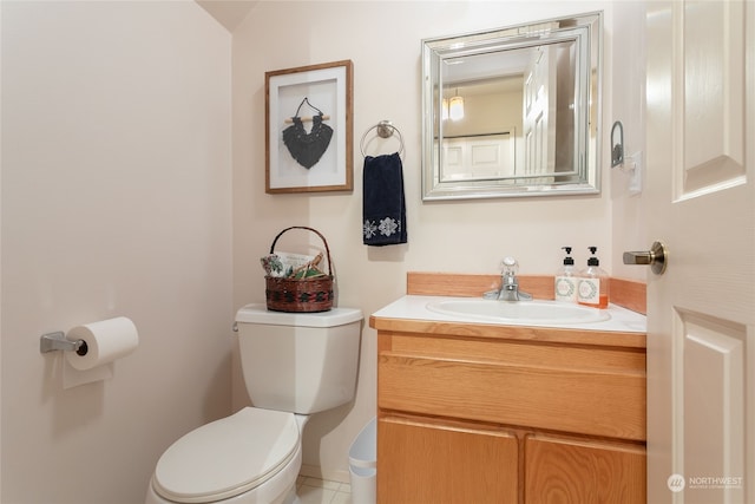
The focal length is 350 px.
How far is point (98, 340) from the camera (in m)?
0.942
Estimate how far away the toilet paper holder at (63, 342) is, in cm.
91.9
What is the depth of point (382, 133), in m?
1.395
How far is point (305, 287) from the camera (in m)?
1.301
